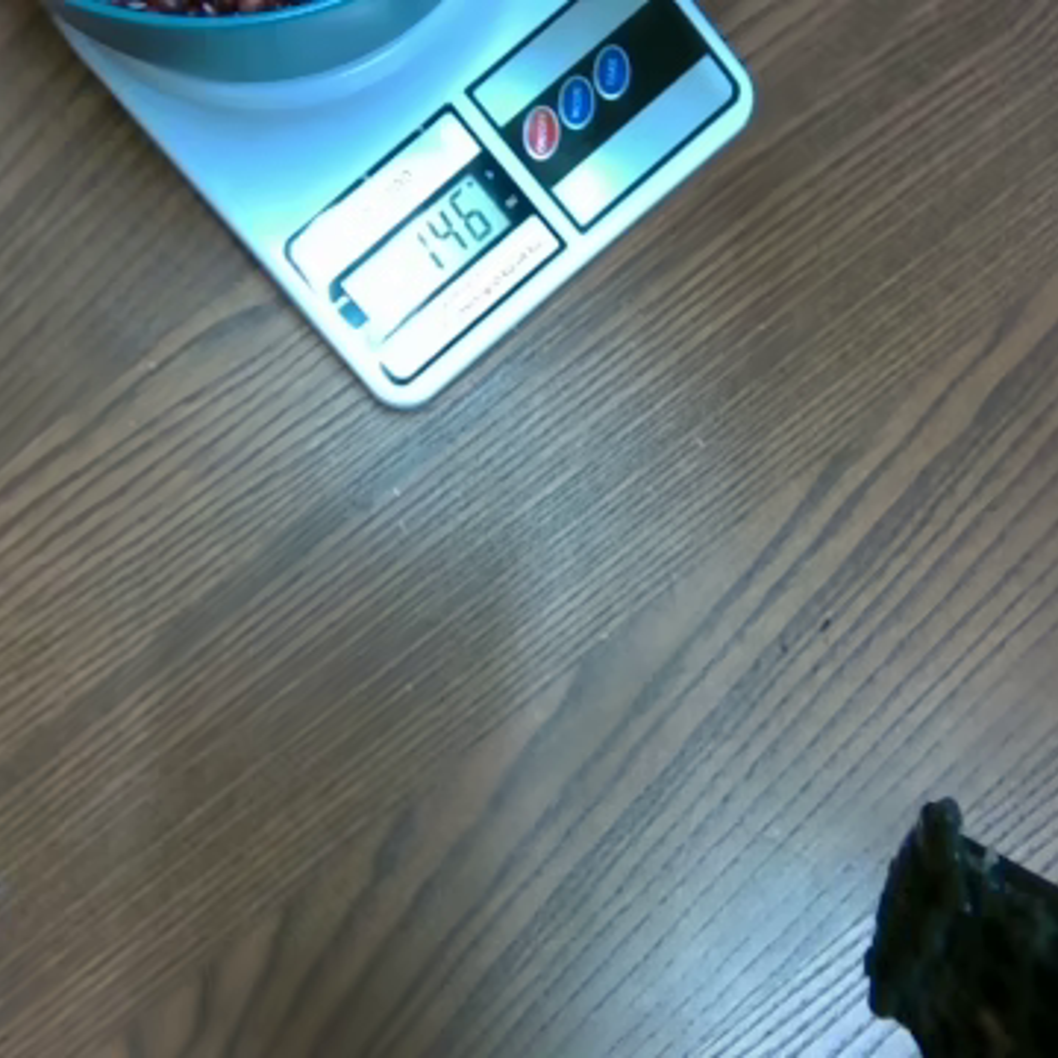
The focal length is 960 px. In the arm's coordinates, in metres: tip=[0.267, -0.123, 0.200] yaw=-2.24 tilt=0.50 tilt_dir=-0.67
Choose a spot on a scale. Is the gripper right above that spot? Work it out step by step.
Scale: pixel (424, 177)
Going straight down, the gripper lands at: (438, 669)
Error right in the picture ≈ -0.006 m
Error up in the picture ≈ 0.149 m
Picture right, in the arm's axes = (cos(yaw), sin(yaw)) = (cos(-2.24), sin(-2.24)) = (-0.620, -0.784)
Picture up, in the arm's axes = (-sin(yaw), cos(yaw)) = (0.784, -0.620)
Move = error right * picture right + error up * picture up = -0.006 * (-0.620, -0.784) + 0.149 * (0.784, -0.620) = (0.121, -0.088) m
Target = tip + move = (0.267, -0.123) + (0.121, -0.088) = (0.388, -0.211) m
Length of the move = sqrt(0.121^2 + (-0.088)^2) = 0.150 m
Lined up (within 0.02 m)? 0.150 >= 0.02, so no
